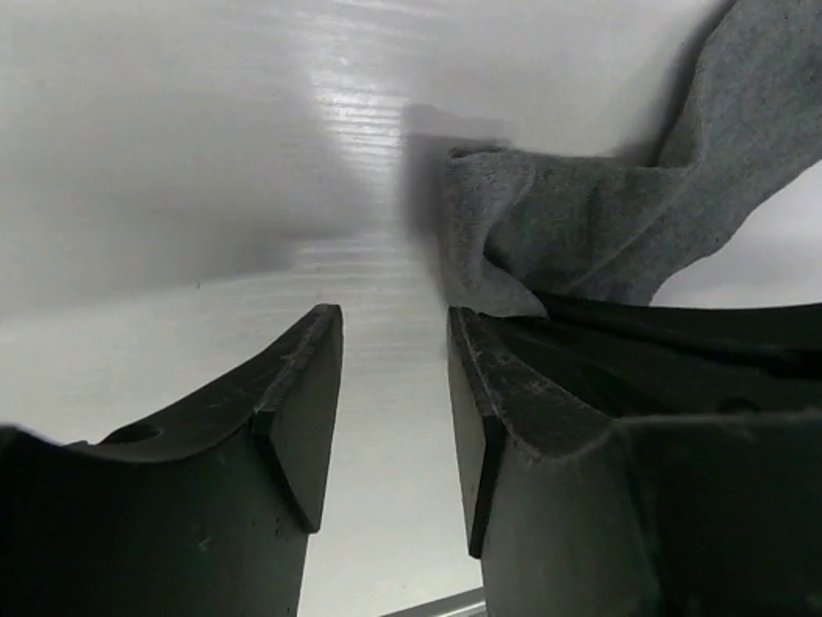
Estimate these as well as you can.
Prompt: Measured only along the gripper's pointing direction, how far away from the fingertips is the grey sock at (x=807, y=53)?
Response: Around 8.2 cm forward.

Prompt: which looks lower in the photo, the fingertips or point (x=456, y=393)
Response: In the photo, point (x=456, y=393) appears lower than the fingertips.

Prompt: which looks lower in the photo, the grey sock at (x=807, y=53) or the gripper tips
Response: In the photo, the gripper tips appear lower than the grey sock at (x=807, y=53).

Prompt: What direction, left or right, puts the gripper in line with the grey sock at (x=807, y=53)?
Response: Right, as far as I can tell.

